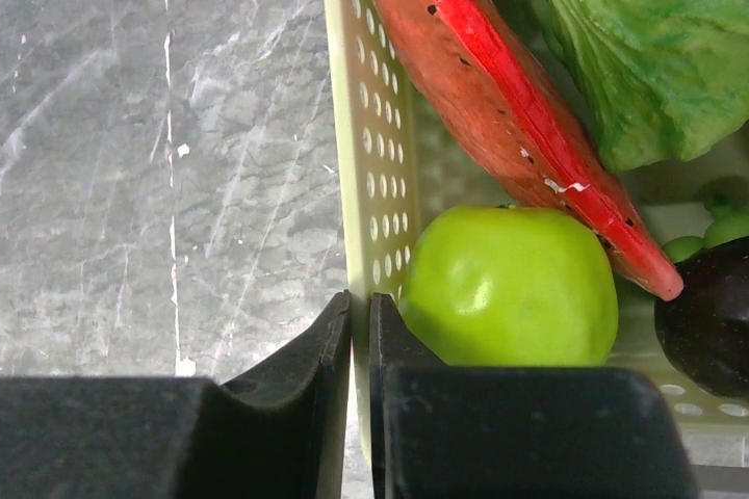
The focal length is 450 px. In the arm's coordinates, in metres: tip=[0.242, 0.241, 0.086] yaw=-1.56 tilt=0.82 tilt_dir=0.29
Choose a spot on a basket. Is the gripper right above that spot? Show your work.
Basket: at (409, 176)
Where the gripper would land: (365, 304)
Error right in the picture ≈ 0.000 m
Error up in the picture ≈ 0.046 m
Picture right, in the arm's axes = (cos(yaw), sin(yaw)) = (cos(-1.56), sin(-1.56)) = (0.011, -1.000)
Picture up, in the arm's axes = (-sin(yaw), cos(yaw)) = (1.000, 0.011)
Move = error right × picture right + error up × picture up = 0.000 × (0.011, -1.000) + 0.046 × (1.000, 0.011) = (0.046, 0.001) m
New position = tip + move = (0.242, 0.241) + (0.046, 0.001) = (0.288, 0.242) m
Length of the move = √(0.046² + 0.001²) = 0.046 m
Lined up (within 0.02 m)? 0.046 ≥ 0.02, so no
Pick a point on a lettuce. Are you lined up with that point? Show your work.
Lettuce: at (676, 62)
Where the gripper would land: (365, 304)
Error right in the picture ≈ 0.091 m
Error up in the picture ≈ 0.075 m
Picture right, in the arm's axes = (cos(yaw), sin(yaw)) = (cos(-1.56), sin(-1.56)) = (0.011, -1.000)
Picture up, in the arm's axes = (-sin(yaw), cos(yaw)) = (1.000, 0.011)
Move = error right × picture right + error up × picture up = 0.091 × (0.011, -1.000) + 0.075 × (1.000, 0.011) = (0.076, -0.090) m
New position = tip + move = (0.242, 0.241) + (0.076, -0.090) = (0.318, 0.151) m
Length of the move = √(0.076² + (-0.090)²) = 0.118 m
Lined up (within 0.02 m)? 0.118 ≥ 0.02, so no
